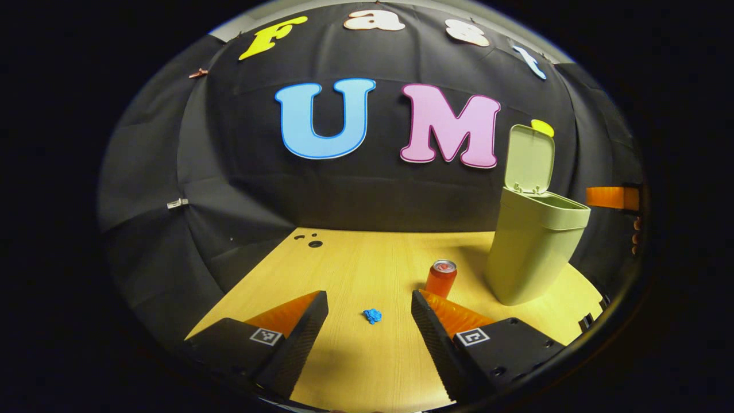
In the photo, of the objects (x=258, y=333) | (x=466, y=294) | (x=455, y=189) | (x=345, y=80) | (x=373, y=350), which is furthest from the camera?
(x=455, y=189)

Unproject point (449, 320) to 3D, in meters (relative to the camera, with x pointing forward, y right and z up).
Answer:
(0.088, 0.053, -0.082)

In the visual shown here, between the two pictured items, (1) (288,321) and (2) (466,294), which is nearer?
(1) (288,321)

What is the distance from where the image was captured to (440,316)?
0.095m

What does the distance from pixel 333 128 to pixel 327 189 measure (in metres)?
0.238

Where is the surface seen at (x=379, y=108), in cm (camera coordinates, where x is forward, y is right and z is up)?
(50.5, 3.8, 35.3)

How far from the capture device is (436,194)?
2.031 feet

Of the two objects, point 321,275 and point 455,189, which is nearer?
point 321,275

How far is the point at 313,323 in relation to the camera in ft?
0.337

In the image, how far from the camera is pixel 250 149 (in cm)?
54.6

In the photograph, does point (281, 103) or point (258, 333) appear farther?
point (281, 103)

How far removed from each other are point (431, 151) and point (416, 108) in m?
0.171

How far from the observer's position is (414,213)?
26.08 inches

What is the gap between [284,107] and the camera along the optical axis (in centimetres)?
48.7

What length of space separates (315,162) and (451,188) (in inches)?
18.91

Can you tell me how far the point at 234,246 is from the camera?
0.616m

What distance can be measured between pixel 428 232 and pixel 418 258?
0.695 feet

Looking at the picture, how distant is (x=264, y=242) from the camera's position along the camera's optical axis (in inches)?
27.85

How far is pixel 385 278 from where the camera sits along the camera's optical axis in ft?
1.519

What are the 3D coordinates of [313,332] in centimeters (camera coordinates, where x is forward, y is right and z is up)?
(10.0, -3.9, -10.3)

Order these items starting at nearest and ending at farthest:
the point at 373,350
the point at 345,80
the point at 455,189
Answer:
the point at 373,350 < the point at 345,80 < the point at 455,189

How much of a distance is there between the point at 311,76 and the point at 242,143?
0.367 m

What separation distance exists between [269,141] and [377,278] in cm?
60.6
